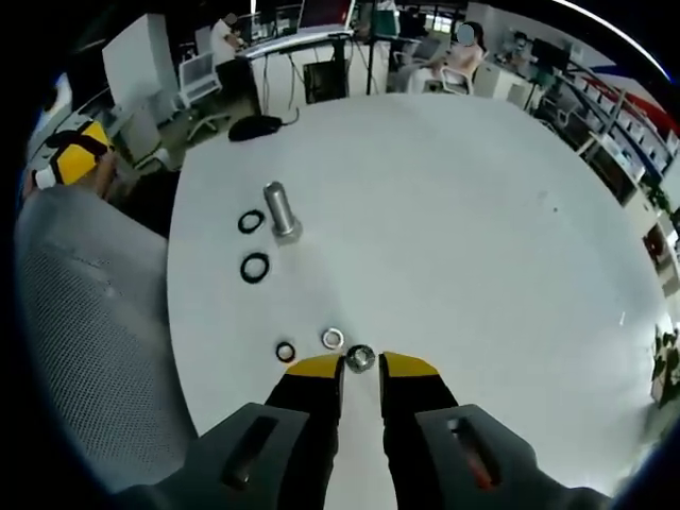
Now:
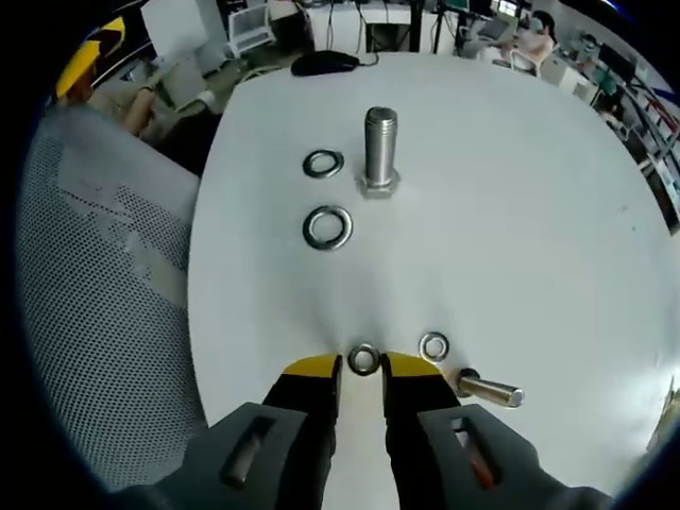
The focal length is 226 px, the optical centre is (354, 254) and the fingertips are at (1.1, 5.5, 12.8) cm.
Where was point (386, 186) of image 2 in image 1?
[291, 233]
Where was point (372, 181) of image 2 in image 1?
[281, 231]
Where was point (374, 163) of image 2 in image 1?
[279, 219]
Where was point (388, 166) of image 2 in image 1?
[289, 220]
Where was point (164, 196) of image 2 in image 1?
[138, 251]
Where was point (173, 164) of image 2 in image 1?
[145, 228]
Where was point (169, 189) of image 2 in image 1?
[142, 247]
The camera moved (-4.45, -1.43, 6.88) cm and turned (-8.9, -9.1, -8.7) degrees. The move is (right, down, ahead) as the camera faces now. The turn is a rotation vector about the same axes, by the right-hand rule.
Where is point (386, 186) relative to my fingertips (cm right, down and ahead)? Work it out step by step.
In image 1: (291, 233)
Lens distortion: too large to triangulate
Depth ≈ 15.5 cm
Right of the camera ≈ 2.3 cm
Down from the camera ≈ -4.8 cm
From the fingertips = (right, down, depth) − fingertips = (2.3, -4.8, 15.5) − (1.1, 5.5, 12.8) = (1.2, -10.3, 2.7) cm
Is that point where the fingertips would close? no
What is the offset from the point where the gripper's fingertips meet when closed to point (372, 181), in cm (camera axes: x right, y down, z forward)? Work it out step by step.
In image 1: (281, 231)
Lens distortion: too large to triangulate
Depth ≈ 15.4 cm
Right of the camera ≈ 1.3 cm
Down from the camera ≈ -5.2 cm
From the fingertips = (right, down, depth) − fingertips = (1.3, -5.2, 15.4) − (1.1, 5.5, 12.8) = (0.2, -10.7, 2.6) cm
Is that point where the fingertips would close? no
